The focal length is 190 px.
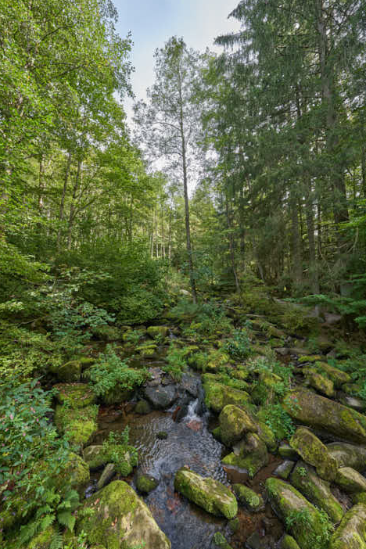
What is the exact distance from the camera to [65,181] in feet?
32.9

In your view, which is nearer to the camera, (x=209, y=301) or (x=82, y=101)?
(x=82, y=101)

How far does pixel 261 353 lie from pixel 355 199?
5.28 meters

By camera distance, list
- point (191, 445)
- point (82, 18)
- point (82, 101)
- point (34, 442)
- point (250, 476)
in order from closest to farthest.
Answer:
point (34, 442)
point (250, 476)
point (191, 445)
point (82, 18)
point (82, 101)

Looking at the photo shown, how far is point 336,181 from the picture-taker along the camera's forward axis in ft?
19.2

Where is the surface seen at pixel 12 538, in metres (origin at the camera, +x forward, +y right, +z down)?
(2.07, -1.80, 2.79)

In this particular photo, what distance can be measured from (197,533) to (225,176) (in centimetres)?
1105

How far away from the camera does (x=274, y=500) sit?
281cm

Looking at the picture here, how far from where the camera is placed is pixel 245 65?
7759mm

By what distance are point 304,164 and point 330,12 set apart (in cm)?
577

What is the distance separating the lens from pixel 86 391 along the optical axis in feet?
15.7

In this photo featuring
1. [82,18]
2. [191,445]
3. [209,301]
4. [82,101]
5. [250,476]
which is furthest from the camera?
[209,301]

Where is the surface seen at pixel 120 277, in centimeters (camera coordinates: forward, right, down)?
(992, -318, 14)

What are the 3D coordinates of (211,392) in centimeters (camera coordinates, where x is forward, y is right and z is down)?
(476, 71, 289)

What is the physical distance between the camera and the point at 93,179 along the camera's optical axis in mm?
10397

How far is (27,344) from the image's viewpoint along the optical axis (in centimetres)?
433

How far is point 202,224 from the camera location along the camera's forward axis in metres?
18.2

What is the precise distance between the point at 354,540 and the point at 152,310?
8.63 meters

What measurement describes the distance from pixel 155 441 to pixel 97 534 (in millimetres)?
1779

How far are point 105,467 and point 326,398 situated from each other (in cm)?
456

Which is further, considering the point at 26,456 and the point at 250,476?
the point at 250,476

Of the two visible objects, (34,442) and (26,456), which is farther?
(34,442)

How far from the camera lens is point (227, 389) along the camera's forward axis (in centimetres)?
478
